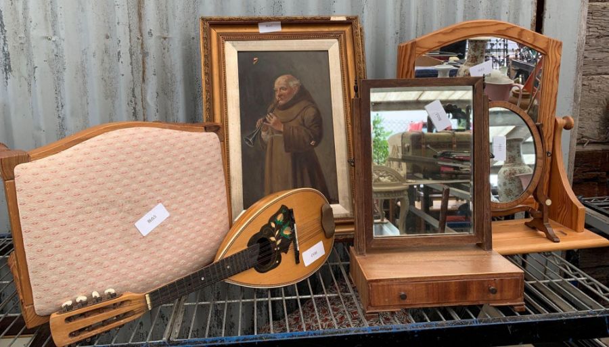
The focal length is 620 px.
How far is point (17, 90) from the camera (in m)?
1.50
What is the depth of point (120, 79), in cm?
152.8
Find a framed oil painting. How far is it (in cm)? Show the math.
Location: (284, 103)
Edges: (266, 18), (337, 221)
Apparent size = √((337 - 266)² + (221 - 18)²) = 215 px
Real size ≈ 48.8 cm
Distance = focal length × real size / apparent size = 620 × 48.8 / 215 = 140.7 cm
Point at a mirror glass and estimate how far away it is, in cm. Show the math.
Location: (421, 160)
Edges: (420, 235), (421, 87)
Apparent size = √((421 - 420)² + (235 - 87)²) = 148 px
Real size ≈ 30.6 cm
Distance = focal length × real size / apparent size = 620 × 30.6 / 148 = 128.2 cm
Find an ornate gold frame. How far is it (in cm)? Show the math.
Location: (291, 32)
Edges: (202, 44), (354, 95)
Apparent size = √((354 - 202)² + (95 - 44)²) = 160 px
Real size ≈ 36.1 cm
Distance = focal length × real size / apparent size = 620 × 36.1 / 160 = 139.9 cm
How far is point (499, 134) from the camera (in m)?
1.44
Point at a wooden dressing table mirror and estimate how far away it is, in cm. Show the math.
Location: (425, 199)
Edges: (411, 79), (438, 304)
Apparent size = √((438 - 411)² + (304 - 79)²) = 227 px
Real size ≈ 46.7 cm
Distance = focal length × real size / apparent size = 620 × 46.7 / 227 = 127.6 cm
